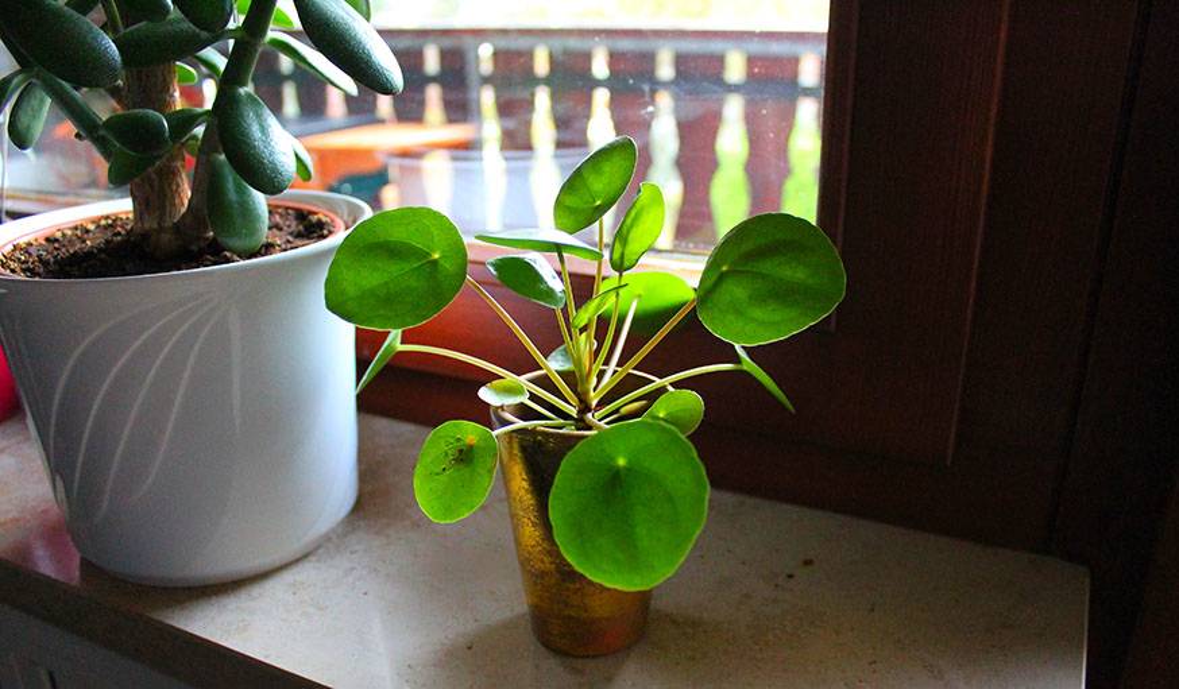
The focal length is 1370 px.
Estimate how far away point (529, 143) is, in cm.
71.0
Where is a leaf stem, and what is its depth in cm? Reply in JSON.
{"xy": [491, 370], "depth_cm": 50.6}
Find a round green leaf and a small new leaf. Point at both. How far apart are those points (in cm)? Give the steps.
Round green leaf: pixel (629, 504), depth ≈ 42.9 cm
Small new leaf: pixel (529, 278), depth ≈ 46.5 cm
Offset across the image ≈ 8.0 cm
Depth offset = 46.5 − 42.9 = 3.6 cm
Straight-line distance = √(offset across the image² + depth offset²) = √(8.0² + 3.6²) = 8.8 cm
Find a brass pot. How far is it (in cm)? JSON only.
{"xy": [540, 556], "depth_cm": 50.9}
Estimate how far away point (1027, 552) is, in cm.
58.6
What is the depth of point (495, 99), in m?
0.71
